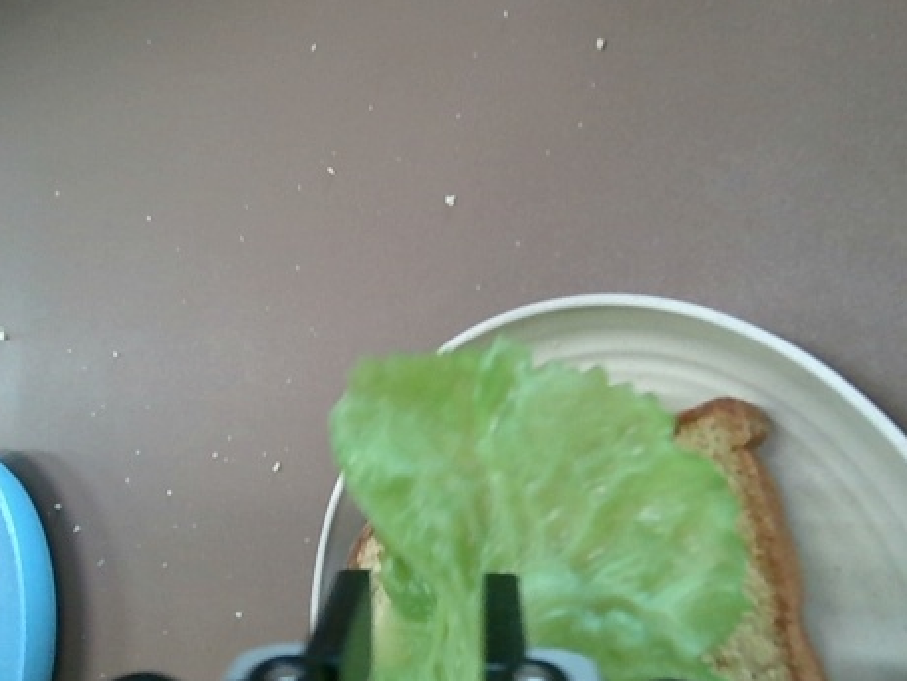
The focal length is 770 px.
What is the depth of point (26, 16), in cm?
49.3
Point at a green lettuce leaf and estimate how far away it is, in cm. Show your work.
Position in the image: (489, 461)
Edge pixels: (386, 589), (736, 528)
Span in pixels = √((736 − 386)² + (589 − 528)²) = 355 px
Actual span ≈ 7.6 cm
Distance = focal length × actual span / span in pixels = 770 × 7.6 / 355 = 16.5 cm
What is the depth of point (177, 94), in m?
0.386
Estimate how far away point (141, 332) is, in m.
0.379
